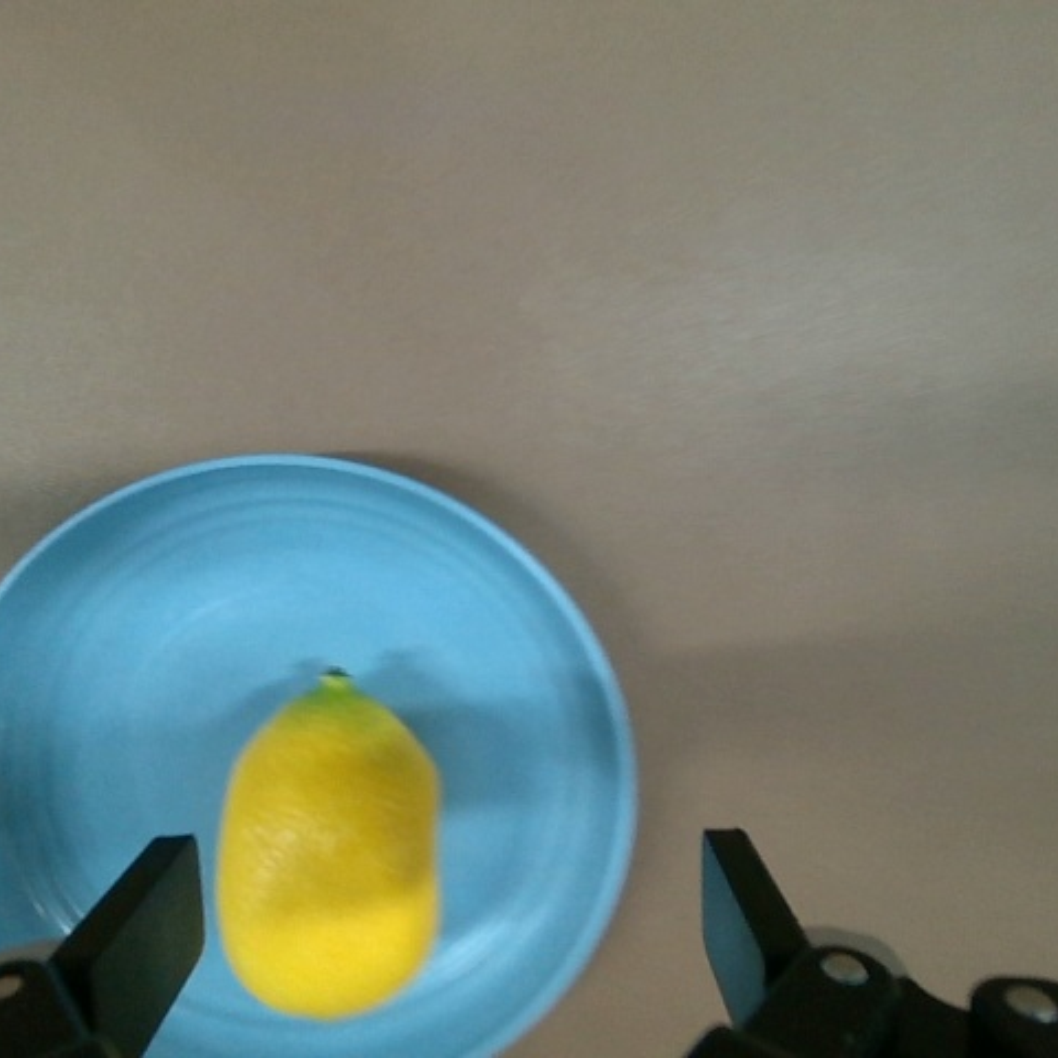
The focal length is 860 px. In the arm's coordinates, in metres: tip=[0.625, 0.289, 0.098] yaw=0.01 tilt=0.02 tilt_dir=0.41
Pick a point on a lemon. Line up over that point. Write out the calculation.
Lemon: at (329, 849)
Going straight down, the gripper lands at: (466, 698)
Gap right in the picture ≈ -0.032 m
Gap up in the picture ≈ -0.023 m
Picture right, in the arm's axes = (cos(yaw), sin(yaw)) = (cos(0.01), sin(0.01)) = (1.000, 0.010)
Picture up, in the arm's axes = (-sin(yaw), cos(yaw)) = (-0.010, 1.000)
Move = gap right · picture right + gap up · picture up = -0.032 · (1.000, 0.010) + (-0.023) · (-0.010, 1.000) = (-0.032, -0.023) m
Target = tip + move = (0.625, 0.289) + (-0.032, -0.023) = (0.593, 0.266) m
Length of the move = √((-0.032)² + (-0.023)²) = 0.039 m
Lined up to begin with (within 0.02 m)? 0.039 ≥ 0.02, so no
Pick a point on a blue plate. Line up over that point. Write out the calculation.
Blue plate: at (87, 662)
Going straight down, the gripper lands at: (466, 698)
Gap right in the picture ≈ -0.110 m
Gap up in the picture ≈ 0.014 m
Picture right, in the arm's axes = (cos(yaw), sin(yaw)) = (cos(0.01), sin(0.01)) = (1.000, 0.010)
Picture up, in the arm's axes = (-sin(yaw), cos(yaw)) = (-0.010, 1.000)
Move = gap right · picture right + gap up · picture up = -0.110 · (1.000, 0.010) + 0.014 · (-0.010, 1.000) = (-0.110, 0.013) m
Target = tip + move = (0.625, 0.289) + (-0.110, 0.013) = (0.515, 0.302) m
Length of the move = √((-0.110)² + 0.013²) = 0.111 m
Lined up to begin with (within 0.02 m)? 0.111 ≥ 0.02, so no
